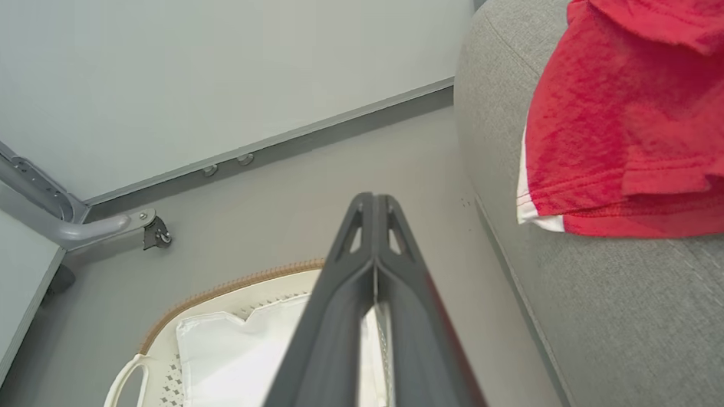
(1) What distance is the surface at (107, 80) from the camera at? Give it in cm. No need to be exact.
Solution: About 65 cm.
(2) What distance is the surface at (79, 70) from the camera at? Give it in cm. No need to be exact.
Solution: About 62 cm.
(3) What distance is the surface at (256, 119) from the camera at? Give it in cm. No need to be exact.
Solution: About 74 cm.
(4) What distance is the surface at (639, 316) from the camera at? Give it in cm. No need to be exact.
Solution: About 19 cm.
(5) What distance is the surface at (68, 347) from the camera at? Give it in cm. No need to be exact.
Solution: About 70 cm.
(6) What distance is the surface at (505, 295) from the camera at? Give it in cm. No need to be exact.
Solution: About 51 cm.
